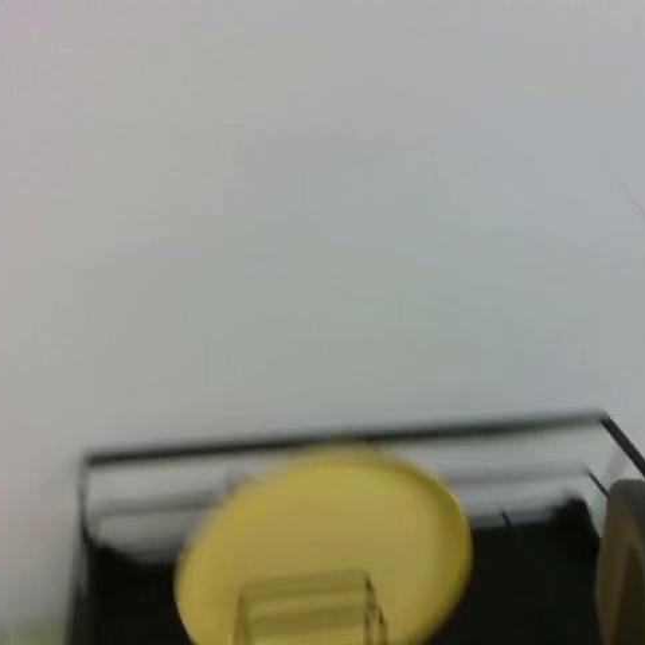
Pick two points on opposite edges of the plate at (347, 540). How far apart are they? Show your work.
True span ≈ 19.3 cm
Edges: (187, 546), (470, 546)
Apparent span = 470 - 187 = 283 px
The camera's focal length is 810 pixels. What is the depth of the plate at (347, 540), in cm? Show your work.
Depth = focal length · true span / apparent span = 810 · 19.3 / 283 = 55.2 cm
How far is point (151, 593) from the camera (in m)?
0.658
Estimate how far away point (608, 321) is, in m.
0.655
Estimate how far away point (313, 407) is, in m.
0.625
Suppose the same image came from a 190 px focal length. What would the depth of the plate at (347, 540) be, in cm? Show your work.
Depth = focal length · true span / apparent span = 190 · 19.3 / 283 = 13.0 cm
